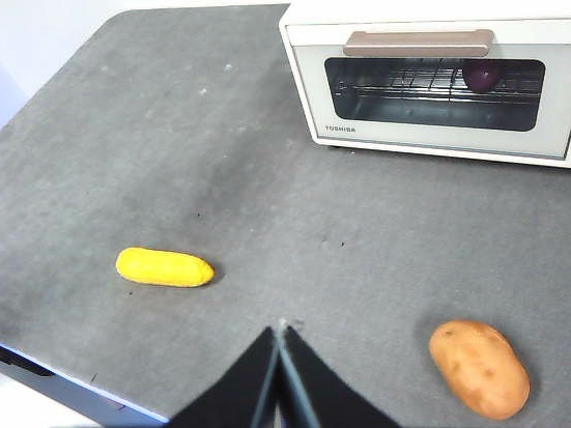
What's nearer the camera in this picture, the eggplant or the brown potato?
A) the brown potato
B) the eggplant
A) the brown potato
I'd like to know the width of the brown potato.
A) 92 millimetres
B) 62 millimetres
B) 62 millimetres
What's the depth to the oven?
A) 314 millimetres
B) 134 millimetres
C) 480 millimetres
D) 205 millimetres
C) 480 millimetres
